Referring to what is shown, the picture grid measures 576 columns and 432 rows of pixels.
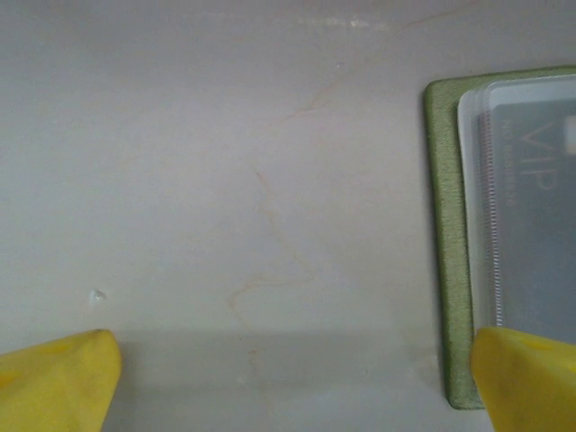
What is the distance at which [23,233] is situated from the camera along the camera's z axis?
0.10 m

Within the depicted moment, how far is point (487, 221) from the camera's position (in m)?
0.11

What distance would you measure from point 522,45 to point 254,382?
0.14 metres

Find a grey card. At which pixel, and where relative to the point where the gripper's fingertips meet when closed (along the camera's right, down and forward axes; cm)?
(540, 207), offset (7.6, -3.7, 1.4)

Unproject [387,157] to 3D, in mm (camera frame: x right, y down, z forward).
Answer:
(31, -18, 110)

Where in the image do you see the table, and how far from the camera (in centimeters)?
[181, 180], 10.5 centimeters

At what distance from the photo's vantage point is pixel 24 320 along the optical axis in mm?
103

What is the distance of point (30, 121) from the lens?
0.331 feet

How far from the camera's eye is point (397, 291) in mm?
112

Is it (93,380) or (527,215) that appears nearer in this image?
(93,380)

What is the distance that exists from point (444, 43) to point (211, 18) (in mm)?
72

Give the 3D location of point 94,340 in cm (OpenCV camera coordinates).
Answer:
(-4.7, 3.0, 8.5)

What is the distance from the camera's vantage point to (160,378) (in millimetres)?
107

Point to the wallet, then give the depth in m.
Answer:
(445, 226), 0.110 m

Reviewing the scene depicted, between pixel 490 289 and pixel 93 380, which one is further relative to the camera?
pixel 490 289

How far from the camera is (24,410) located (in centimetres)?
6.4

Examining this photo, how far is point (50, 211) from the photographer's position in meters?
0.10

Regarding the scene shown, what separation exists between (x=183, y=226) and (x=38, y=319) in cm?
5.1

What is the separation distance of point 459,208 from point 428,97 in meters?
0.04
